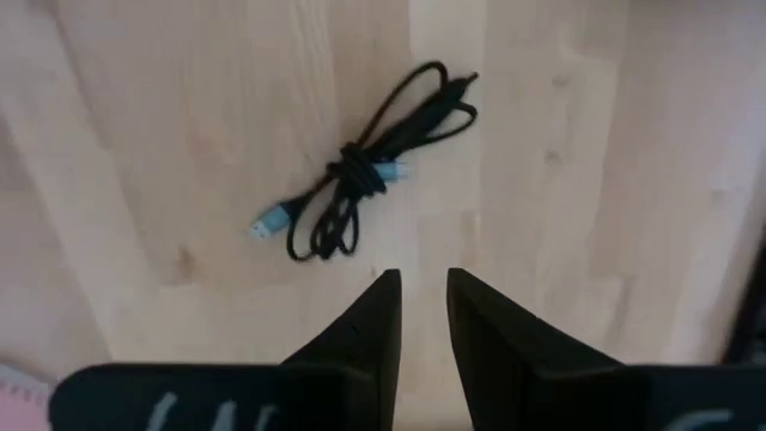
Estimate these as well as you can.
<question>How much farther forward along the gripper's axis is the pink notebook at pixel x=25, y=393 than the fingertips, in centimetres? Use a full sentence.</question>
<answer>For the fingertips to be even with the pink notebook at pixel x=25, y=393, the arm must advance 11.7 centimetres.</answer>
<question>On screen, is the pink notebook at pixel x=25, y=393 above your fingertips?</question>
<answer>No.</answer>
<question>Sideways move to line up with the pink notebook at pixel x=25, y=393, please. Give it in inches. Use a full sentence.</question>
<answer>The lateral offset of the pink notebook at pixel x=25, y=393 from the gripper fingertips is 10.6 inches left.</answer>
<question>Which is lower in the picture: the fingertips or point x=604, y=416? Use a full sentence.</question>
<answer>Point x=604, y=416 is lower in the picture.</answer>
